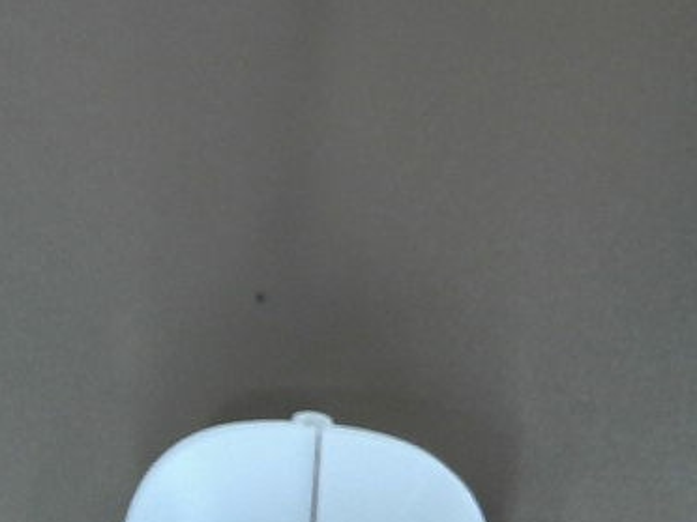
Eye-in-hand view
the surface at [130, 8] camera depth: 5.1 inches.
camera-to-surface at [355, 229] distance: 5.5 inches.
sensor-to-surface at [527, 319] distance: 5.8 inches.
the surface at [632, 281] range from camera: 5.8 inches.
the surface at [482, 451] depth value: 6.0 inches.
the surface at [257, 184] camera distance: 5.4 inches.
camera-to-surface at [591, 203] distance: 5.6 inches.
